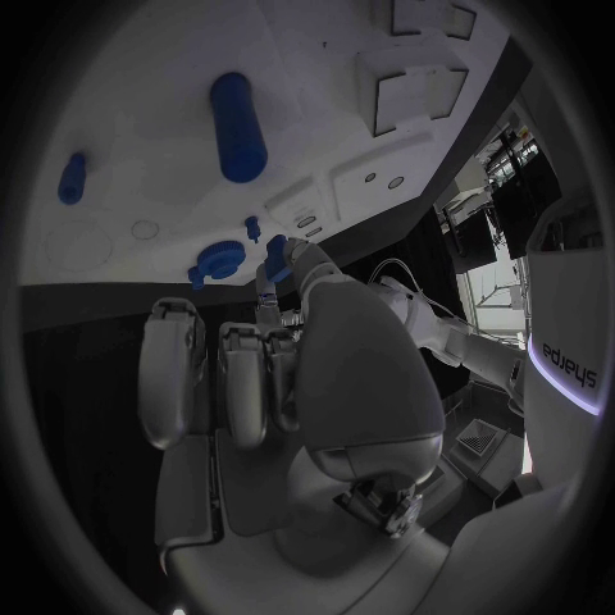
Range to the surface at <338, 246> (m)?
0.396

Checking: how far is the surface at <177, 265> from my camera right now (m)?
0.168

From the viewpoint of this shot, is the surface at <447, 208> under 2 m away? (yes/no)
Yes.

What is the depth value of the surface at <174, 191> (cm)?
7.6

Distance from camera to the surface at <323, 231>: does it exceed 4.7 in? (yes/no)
Yes.

